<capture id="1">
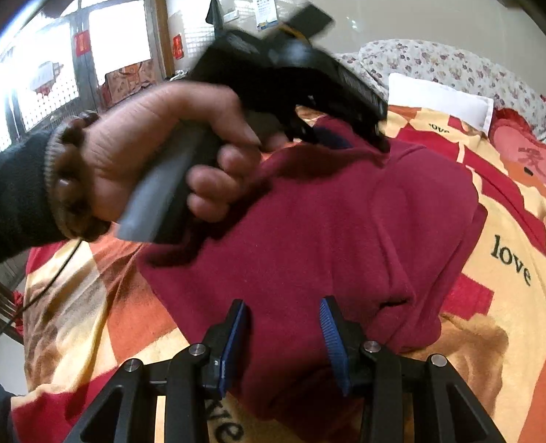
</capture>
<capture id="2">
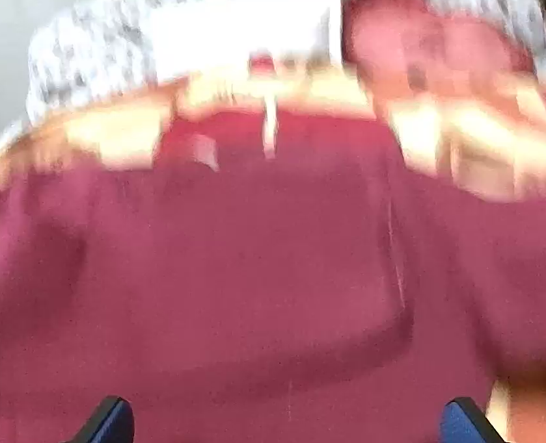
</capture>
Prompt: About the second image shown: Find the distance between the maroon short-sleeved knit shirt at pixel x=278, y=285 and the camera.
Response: 19.9 cm

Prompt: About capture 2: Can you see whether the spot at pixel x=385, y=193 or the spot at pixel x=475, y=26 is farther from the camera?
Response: the spot at pixel x=475, y=26

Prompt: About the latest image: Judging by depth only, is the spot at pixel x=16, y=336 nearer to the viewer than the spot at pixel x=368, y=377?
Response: no

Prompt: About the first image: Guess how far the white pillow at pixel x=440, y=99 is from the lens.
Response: 52.6 cm

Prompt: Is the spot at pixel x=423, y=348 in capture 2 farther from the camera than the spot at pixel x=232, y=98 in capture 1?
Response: yes

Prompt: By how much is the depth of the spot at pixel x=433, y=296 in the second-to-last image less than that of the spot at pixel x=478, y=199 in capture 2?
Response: 12.4 cm

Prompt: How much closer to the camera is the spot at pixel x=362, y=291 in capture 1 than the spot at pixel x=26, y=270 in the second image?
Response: 12.9 cm

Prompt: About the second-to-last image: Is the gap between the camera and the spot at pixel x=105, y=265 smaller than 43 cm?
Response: yes

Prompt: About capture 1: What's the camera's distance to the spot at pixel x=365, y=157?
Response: 18.7 cm

